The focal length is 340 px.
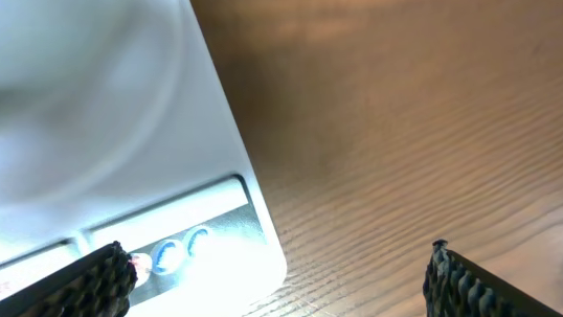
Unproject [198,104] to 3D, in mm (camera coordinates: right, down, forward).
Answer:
(-37, -24, 150)

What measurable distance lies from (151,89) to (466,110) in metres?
0.188

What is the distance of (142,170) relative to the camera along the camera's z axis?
143 millimetres

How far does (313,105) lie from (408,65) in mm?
68

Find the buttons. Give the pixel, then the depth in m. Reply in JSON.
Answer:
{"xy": [180, 255], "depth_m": 0.150}

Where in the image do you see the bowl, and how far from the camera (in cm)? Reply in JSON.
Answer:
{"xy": [29, 23], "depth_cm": 11.8}

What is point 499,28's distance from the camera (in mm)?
225

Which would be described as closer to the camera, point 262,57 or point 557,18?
point 262,57

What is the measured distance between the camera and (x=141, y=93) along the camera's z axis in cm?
13.1

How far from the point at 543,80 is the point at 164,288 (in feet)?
0.893

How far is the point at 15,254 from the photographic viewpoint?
131 millimetres

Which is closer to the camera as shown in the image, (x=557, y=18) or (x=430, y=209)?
(x=430, y=209)

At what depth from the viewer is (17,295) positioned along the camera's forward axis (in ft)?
0.217

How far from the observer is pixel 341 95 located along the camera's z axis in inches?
7.60

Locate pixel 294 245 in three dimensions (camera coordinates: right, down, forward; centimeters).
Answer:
(0.7, 4.6, 18.3)

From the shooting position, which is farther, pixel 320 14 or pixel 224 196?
pixel 320 14

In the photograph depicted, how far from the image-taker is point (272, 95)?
0.183 m

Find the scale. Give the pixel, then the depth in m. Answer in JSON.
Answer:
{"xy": [205, 159], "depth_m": 0.150}

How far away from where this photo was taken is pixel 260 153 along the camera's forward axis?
18.0 centimetres
